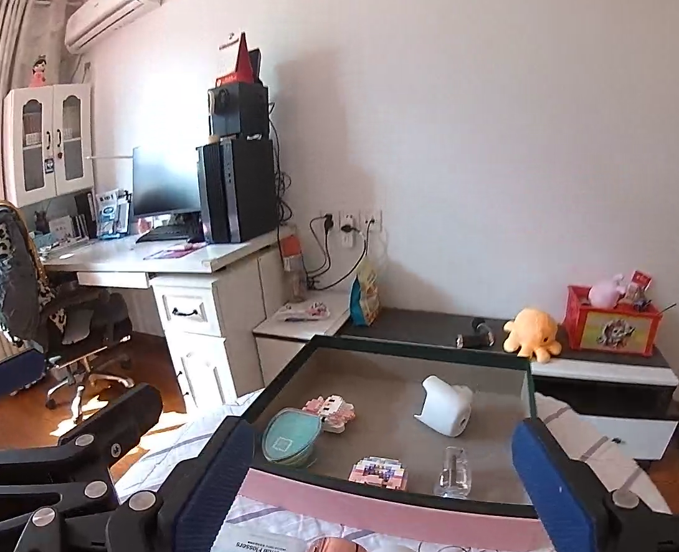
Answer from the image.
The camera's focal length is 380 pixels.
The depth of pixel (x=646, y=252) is 4 ft.
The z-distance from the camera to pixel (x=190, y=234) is 5 ft.
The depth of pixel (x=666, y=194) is 3 ft.
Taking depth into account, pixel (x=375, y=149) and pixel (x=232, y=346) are 3 ft apart.
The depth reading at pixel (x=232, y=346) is 4 ft.
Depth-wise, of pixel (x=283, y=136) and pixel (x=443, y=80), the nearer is pixel (x=443, y=80).
